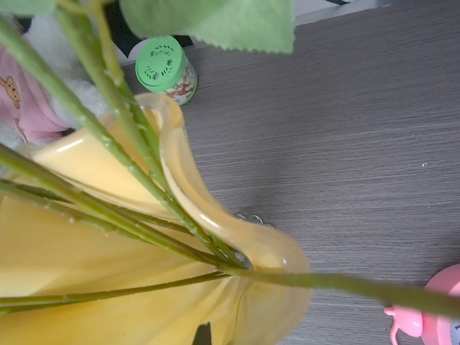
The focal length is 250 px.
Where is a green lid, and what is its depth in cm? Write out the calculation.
Location: (162, 55)
Edges: (142, 84), (179, 44)
Apparent size = sqrt((179 - 142)**2 + (84 - 44)**2) = 54 px
True size ~ 6.7 cm
Depth = focal length * true size / apparent size = 250 * 6.7 / 54 = 31.0 cm
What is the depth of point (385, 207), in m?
0.266
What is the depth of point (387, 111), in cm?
28.1
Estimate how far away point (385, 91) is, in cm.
28.5
